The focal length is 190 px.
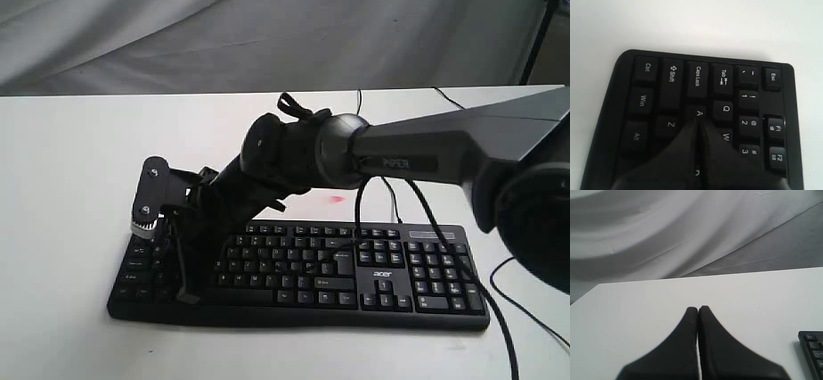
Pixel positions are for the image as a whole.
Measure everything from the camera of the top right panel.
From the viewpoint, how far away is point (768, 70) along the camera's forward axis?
14.9 centimetres

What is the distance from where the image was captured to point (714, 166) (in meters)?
0.064

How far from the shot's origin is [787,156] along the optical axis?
134mm

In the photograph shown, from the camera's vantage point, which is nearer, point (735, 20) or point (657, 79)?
point (657, 79)

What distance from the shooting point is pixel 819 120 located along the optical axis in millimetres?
168

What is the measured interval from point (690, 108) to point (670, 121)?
0.053 ft

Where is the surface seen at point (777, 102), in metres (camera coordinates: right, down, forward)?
(0.060, 0.011, 0.145)

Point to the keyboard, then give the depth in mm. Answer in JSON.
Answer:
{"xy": [669, 87], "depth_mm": 139}

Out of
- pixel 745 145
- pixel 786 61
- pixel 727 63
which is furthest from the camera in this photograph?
pixel 786 61

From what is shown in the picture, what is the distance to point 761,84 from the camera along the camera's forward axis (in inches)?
5.84

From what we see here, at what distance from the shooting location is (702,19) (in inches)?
7.21

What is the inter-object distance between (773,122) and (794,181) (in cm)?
4.0

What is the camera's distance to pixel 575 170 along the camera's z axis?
5.31 inches

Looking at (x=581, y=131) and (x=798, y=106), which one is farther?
(x=798, y=106)

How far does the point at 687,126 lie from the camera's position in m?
0.100

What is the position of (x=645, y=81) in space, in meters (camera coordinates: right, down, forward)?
(-0.037, -0.004, 0.140)

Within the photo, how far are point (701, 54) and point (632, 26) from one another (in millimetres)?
65
